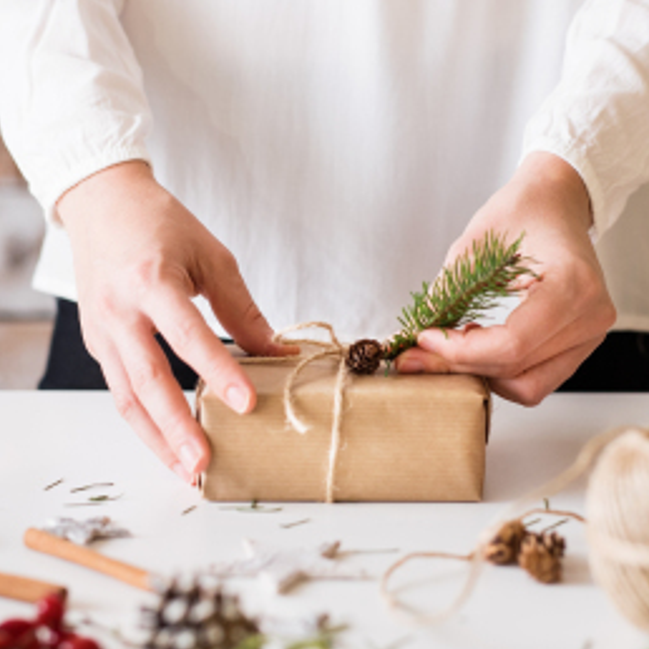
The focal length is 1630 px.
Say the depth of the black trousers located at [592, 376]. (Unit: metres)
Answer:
~1.110m
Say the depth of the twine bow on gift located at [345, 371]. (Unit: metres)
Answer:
~0.827m
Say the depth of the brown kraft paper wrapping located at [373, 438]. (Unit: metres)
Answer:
~0.807m
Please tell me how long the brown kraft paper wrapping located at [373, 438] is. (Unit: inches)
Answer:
~5.4in
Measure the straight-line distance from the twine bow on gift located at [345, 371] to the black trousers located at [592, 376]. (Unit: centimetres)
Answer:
~32.8cm
